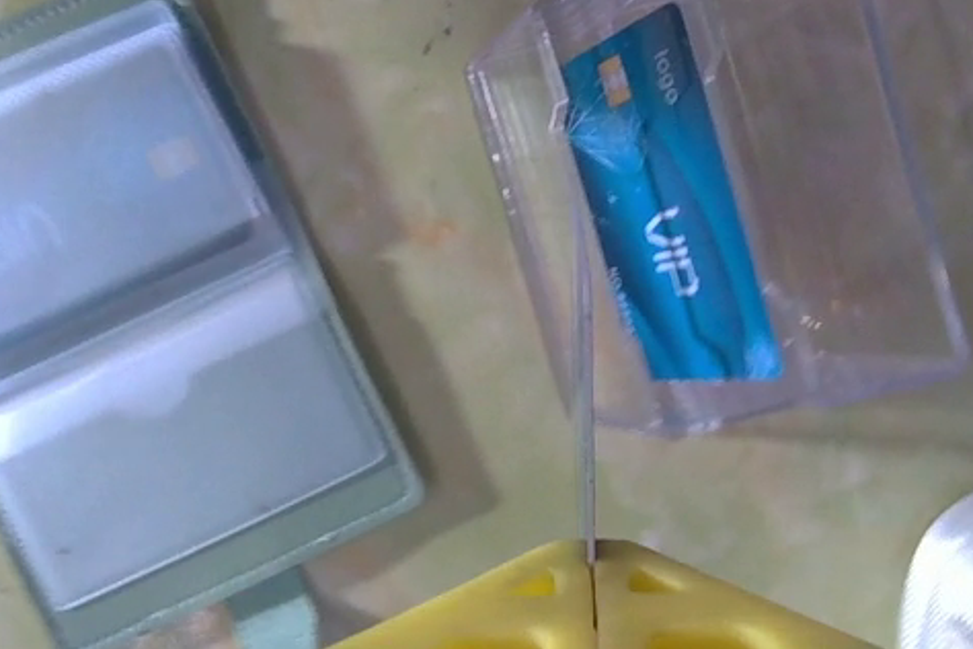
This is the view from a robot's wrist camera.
### Roughly how long would you say the blue credit card @ column 643, row 138 is in inches?
3.3 in.

### Depth estimate for the blue credit card @ column 643, row 138, please. (Unit: inches)
7.4 in.

